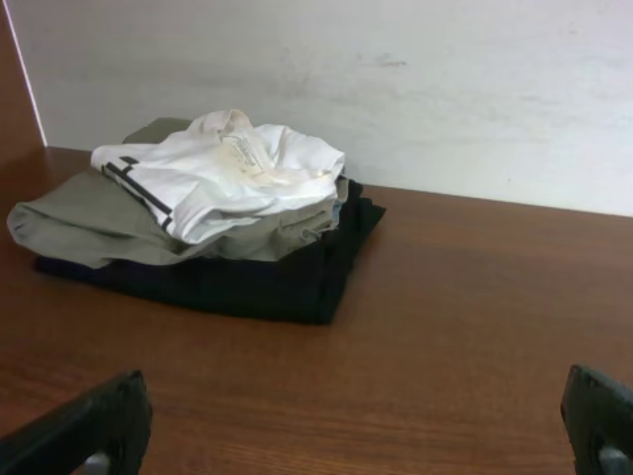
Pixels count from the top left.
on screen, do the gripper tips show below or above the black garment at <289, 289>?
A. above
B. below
B

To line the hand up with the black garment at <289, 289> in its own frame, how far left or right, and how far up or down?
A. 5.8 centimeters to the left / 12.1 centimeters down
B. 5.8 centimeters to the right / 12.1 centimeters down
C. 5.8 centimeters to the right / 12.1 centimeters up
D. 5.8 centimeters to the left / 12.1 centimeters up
A

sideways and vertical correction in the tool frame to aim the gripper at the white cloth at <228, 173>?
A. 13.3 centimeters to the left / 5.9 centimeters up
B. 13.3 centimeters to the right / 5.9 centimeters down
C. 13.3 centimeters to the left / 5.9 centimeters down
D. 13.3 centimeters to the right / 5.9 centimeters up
C

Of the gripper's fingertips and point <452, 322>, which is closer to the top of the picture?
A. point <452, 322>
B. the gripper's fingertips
A

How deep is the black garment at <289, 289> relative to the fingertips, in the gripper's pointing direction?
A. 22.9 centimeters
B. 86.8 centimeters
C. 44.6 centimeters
A

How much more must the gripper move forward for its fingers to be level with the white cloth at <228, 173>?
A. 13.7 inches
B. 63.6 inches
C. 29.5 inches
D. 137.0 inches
A

